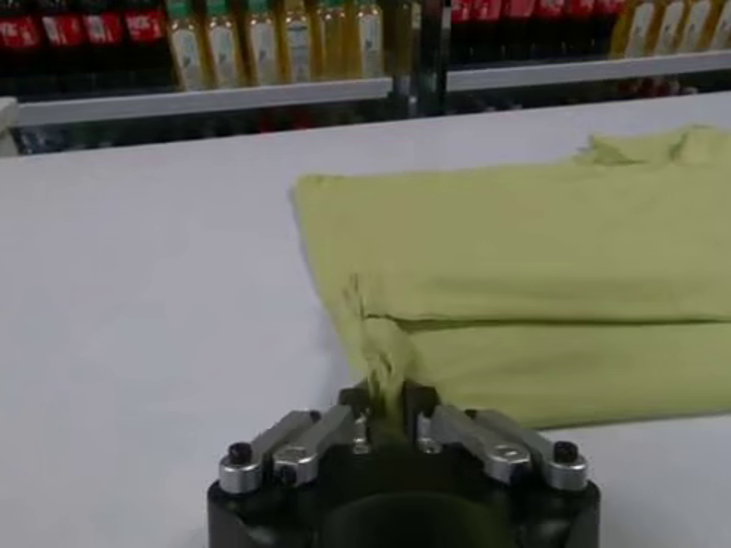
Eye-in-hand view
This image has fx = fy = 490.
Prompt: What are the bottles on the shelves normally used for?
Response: Holding liquids

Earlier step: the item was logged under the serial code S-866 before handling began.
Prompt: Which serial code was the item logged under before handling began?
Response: The item was logged under serial code S-866.

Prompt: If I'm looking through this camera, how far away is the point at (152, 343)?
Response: 10.7 inches

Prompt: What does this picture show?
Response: A robotic gripper is pinching a piece of yellow-green cloth on a white table, with shelves of bottled drinks in the background.

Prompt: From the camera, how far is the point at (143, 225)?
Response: 14.9 inches

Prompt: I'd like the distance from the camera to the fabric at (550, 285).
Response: 11.7 inches

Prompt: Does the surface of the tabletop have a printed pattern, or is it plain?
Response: The tabletop is plain, with no printed pattern.

